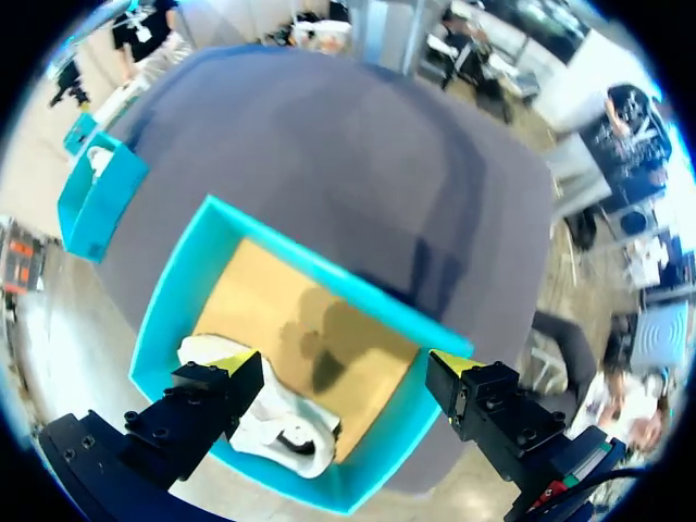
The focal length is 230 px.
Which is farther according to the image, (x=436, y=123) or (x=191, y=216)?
(x=436, y=123)

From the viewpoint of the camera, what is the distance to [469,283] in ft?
1.26

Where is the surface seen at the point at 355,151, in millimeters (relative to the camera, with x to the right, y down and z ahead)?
(18, -231, 426)

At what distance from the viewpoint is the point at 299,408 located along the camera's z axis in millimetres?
280

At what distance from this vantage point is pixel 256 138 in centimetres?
42.8

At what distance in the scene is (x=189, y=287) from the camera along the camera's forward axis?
28.4 centimetres

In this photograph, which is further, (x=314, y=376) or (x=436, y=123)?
(x=436, y=123)

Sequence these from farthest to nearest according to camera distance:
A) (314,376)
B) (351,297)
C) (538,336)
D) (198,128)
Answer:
(538,336)
(198,128)
(314,376)
(351,297)

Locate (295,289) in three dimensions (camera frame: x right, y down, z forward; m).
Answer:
(-0.082, 0.039, 0.365)

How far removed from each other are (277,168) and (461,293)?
0.42 m

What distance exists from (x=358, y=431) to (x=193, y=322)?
0.34 m

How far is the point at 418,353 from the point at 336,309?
0.508ft

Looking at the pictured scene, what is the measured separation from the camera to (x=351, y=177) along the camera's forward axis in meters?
0.41

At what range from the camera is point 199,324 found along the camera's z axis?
13.48 inches

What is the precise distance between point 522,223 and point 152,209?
0.87 m

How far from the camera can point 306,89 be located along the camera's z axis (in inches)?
18.39

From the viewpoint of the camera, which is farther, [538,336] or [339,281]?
[538,336]

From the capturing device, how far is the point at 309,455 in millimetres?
262

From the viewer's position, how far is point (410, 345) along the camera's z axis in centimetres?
35.5

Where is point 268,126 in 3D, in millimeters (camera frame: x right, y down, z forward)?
(-179, -319, 436)

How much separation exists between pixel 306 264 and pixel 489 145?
565mm

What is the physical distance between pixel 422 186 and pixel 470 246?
149 millimetres

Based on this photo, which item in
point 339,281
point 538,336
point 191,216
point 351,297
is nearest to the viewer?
point 339,281
